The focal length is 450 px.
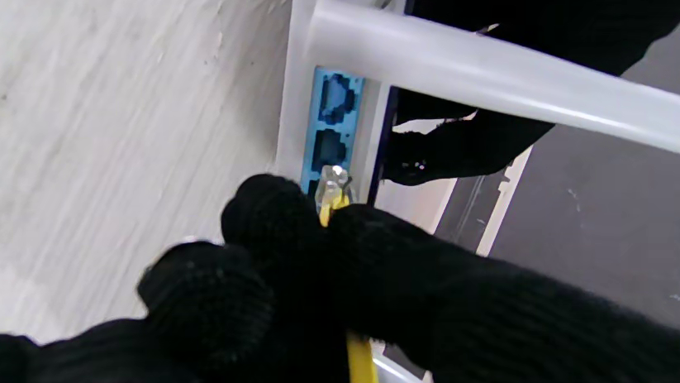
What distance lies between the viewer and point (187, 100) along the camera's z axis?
0.546 ft

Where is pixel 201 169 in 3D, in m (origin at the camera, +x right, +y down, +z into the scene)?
(-0.057, -0.009, 0.181)

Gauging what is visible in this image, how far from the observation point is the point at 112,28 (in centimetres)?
13.1

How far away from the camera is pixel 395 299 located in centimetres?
8.0

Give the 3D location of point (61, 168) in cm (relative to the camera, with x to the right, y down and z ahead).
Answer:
(-8.3, -0.7, 12.4)

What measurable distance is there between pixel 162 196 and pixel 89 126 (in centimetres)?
4.2

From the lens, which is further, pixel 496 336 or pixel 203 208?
pixel 203 208

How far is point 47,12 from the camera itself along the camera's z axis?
0.113m

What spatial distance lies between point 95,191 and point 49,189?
1.6 centimetres

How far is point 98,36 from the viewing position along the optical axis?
0.128 m

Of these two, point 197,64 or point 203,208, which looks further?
point 203,208

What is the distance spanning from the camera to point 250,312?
6.9cm

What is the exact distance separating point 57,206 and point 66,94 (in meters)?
0.033

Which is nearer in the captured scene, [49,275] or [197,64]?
[49,275]

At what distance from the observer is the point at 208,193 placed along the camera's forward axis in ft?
0.619

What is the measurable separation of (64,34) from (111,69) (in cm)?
1.8

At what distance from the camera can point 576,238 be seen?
0.492 metres
